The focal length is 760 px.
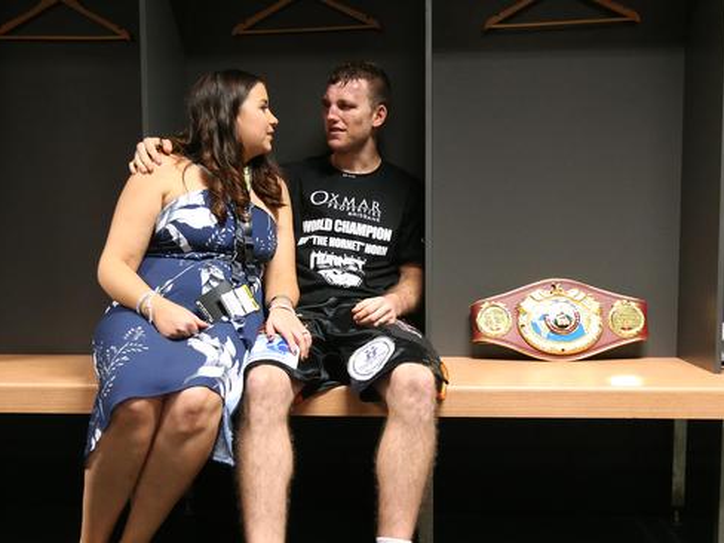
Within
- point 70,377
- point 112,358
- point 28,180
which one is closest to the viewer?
point 112,358

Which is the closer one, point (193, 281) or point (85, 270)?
point (193, 281)

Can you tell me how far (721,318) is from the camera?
82.8 inches

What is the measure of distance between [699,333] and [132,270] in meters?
1.62

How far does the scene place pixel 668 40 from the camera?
2392mm

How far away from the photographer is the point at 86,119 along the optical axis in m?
2.59

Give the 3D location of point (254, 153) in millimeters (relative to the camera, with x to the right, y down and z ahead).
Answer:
(-293, -322, 2071)

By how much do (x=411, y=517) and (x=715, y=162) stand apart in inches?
50.6

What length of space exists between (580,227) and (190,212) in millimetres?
1265

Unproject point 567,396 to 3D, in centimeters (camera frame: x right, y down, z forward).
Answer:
(52, 32, 190)

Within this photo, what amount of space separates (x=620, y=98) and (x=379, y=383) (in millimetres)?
1268

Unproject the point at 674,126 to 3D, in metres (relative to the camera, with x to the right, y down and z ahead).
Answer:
(1.00, -0.46, 2.40)

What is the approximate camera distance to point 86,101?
2.59 m

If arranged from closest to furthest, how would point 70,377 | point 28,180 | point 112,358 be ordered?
point 112,358
point 70,377
point 28,180

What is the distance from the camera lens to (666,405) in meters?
1.88

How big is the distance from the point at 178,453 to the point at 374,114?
1143 millimetres

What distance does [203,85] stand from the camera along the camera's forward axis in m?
2.00

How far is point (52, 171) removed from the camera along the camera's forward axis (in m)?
2.62

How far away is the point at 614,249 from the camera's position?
8.03 feet

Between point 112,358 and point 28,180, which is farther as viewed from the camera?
point 28,180

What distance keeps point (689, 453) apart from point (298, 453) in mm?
1314

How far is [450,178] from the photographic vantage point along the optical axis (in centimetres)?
248

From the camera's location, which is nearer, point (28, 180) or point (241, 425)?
point (241, 425)
